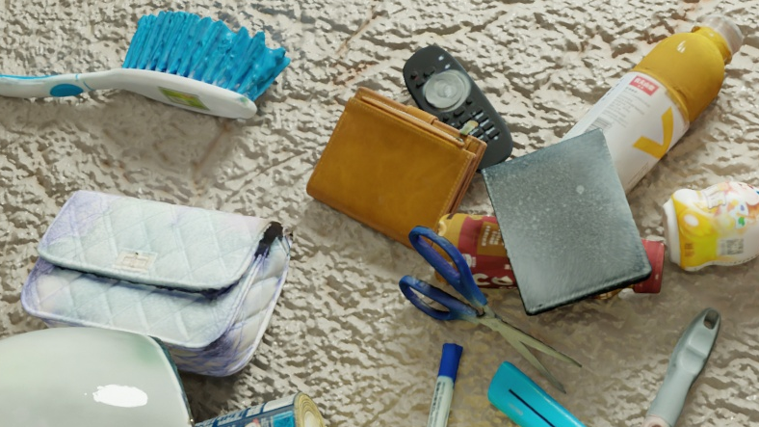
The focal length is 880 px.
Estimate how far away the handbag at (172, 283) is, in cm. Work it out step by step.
Edges: (43, 233), (273, 310)
Physical size ≈ 19.9 cm
Apparent size = √((273 − 43)² + (310 − 233)²) = 243 px
Depth = focal length × physical size ÷ apparent size = 880 × 19.9 ÷ 243 = 72.1 cm
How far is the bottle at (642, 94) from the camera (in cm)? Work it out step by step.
Edges: (609, 151), (735, 25)
Physical size ≈ 14.3 cm
Apparent size = √((735 − 609)² + (151 − 25)²) = 178 px
Depth = focal length × physical size ÷ apparent size = 880 × 14.3 ÷ 178 = 70.7 cm
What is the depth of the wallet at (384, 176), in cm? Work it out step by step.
Edges: (331, 135), (461, 201)
Physical size ≈ 12.2 cm
Apparent size = √((461 − 331)² + (201 − 135)²) = 146 px
Depth = focal length × physical size ÷ apparent size = 880 × 12.2 ÷ 146 = 73.5 cm
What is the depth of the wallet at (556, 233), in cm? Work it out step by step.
Edges: (542, 148), (590, 296)
Physical size ≈ 11.5 cm
Apparent size = √((590 − 542)² + (296 − 148)²) = 156 px
Depth = focal length × physical size ÷ apparent size = 880 × 11.5 ÷ 156 = 64.9 cm
